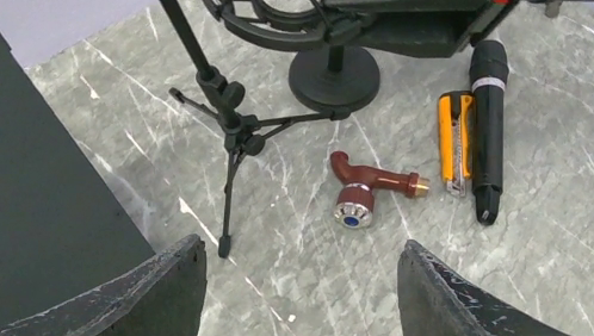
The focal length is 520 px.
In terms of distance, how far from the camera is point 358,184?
0.522 metres

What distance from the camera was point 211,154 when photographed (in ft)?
1.889

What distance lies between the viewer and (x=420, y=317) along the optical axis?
11.1 centimetres

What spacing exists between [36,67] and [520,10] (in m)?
0.633

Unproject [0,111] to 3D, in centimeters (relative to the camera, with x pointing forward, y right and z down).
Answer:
(32.1, -18.0, -3.4)

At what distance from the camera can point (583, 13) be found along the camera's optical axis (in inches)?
27.18

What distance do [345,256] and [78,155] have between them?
265 mm

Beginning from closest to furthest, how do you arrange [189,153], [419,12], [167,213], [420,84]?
1. [419,12]
2. [167,213]
3. [189,153]
4. [420,84]

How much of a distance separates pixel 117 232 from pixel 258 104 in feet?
0.842

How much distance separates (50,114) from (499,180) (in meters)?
0.413

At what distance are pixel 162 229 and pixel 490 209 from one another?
1.091 feet

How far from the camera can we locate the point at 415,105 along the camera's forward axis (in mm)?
608

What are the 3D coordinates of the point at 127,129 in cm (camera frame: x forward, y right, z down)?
(59.6, -19.2, -4.3)

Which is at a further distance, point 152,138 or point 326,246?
point 152,138

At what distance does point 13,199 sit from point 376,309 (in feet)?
1.033

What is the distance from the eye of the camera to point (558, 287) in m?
0.487

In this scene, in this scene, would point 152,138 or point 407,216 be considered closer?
point 407,216

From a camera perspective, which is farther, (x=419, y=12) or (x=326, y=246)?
(x=326, y=246)

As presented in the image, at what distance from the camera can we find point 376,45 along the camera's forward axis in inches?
10.89

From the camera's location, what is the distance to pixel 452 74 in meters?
0.633

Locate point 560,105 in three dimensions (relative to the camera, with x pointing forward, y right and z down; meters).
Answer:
(0.606, 0.318, -0.075)

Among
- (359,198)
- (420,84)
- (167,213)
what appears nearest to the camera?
(359,198)

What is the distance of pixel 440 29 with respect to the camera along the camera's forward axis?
274 millimetres
